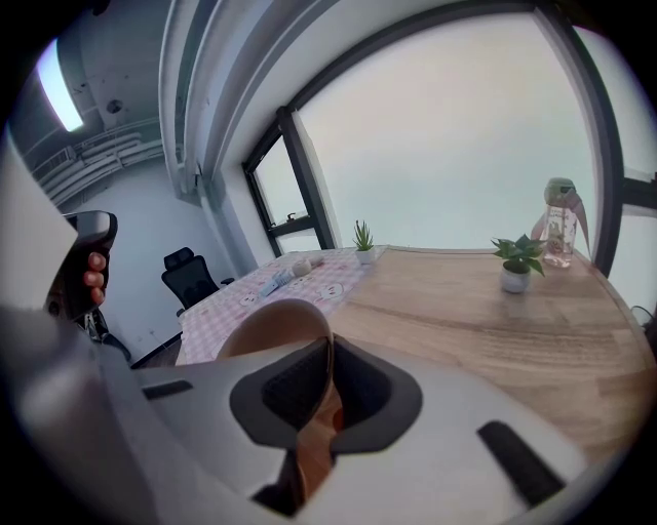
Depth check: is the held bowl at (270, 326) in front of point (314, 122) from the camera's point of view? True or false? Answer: true
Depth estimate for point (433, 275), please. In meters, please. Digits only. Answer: 0.321
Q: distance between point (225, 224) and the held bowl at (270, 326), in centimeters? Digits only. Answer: 240.9
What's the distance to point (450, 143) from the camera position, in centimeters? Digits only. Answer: 48.3
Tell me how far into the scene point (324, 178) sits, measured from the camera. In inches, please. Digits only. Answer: 40.4
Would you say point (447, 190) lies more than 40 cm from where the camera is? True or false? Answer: true
